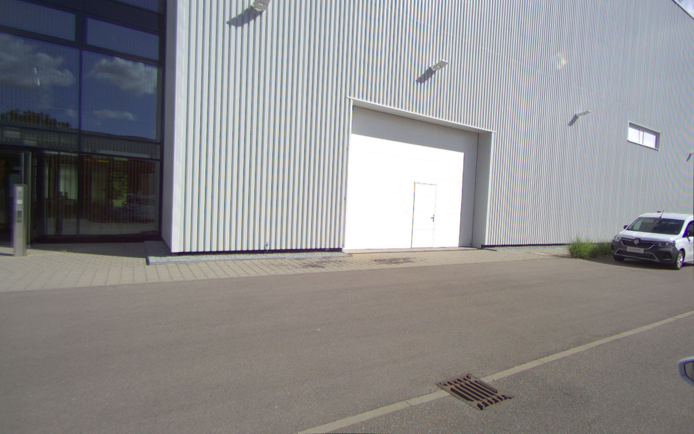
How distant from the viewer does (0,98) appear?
9.31m

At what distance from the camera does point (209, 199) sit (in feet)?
28.1

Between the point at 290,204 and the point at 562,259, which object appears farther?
the point at 562,259

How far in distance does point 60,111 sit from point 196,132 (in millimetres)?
4905

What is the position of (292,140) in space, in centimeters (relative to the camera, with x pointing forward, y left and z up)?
(958, 153, 205)

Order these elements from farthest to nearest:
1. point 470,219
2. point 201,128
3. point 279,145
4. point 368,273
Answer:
point 470,219 → point 279,145 → point 201,128 → point 368,273

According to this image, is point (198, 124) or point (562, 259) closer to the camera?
point (198, 124)

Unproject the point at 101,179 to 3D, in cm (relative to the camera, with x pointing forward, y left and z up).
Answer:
(1054, 736, 114)

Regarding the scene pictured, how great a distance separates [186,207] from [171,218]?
39 centimetres

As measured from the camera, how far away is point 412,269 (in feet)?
28.1

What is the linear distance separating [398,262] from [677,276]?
300 inches

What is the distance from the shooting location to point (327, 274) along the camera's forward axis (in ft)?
24.8

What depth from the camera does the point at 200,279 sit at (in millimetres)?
6441

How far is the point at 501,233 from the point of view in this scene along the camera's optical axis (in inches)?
573

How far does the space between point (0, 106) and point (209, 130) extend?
19.3 ft

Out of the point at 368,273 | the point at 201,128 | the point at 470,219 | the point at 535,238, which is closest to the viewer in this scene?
the point at 368,273

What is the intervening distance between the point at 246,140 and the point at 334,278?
13.7 feet

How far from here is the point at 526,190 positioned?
1522 cm

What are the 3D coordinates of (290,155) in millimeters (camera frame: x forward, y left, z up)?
(9567, 1596, 1659)

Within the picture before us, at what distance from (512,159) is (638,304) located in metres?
8.93

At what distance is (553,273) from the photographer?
9.20 metres

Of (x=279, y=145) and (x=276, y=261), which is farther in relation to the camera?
(x=279, y=145)

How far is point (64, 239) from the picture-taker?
10196 millimetres
